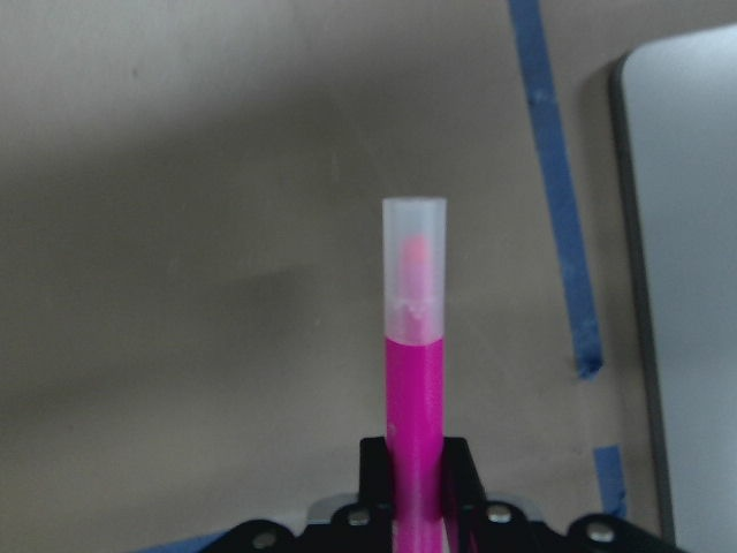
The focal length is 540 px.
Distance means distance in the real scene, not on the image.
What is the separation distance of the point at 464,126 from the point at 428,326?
0.072 m

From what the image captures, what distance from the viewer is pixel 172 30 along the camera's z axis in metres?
0.160

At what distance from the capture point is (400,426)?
0.138 meters

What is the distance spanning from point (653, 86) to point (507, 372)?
10.5 cm

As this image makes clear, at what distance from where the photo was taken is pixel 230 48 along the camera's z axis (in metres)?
0.162

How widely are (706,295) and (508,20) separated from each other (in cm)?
11.4

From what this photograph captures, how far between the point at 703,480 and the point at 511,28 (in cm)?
18.0

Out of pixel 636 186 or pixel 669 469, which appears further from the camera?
pixel 669 469

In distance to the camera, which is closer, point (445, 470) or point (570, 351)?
point (445, 470)

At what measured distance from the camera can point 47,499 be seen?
7.80 inches

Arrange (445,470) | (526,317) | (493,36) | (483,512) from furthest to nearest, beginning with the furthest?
(526,317) > (493,36) > (445,470) > (483,512)

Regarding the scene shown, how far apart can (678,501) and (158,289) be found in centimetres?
20.7

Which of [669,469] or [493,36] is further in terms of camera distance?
[669,469]

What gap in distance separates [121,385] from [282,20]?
133mm

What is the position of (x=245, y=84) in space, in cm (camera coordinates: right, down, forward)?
(-4.1, -5.8, 16.5)

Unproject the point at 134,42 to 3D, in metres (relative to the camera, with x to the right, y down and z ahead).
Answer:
(-0.073, -0.069, 0.160)

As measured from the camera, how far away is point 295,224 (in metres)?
0.177

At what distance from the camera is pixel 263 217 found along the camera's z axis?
0.576ft

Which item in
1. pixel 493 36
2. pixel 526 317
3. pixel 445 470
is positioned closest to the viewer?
pixel 445 470

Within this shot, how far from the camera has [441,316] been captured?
13.8cm

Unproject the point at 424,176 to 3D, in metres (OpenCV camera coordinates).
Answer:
(0.015, -0.032, 0.175)

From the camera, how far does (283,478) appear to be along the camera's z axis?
20.2cm

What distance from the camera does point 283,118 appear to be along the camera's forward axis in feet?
0.552
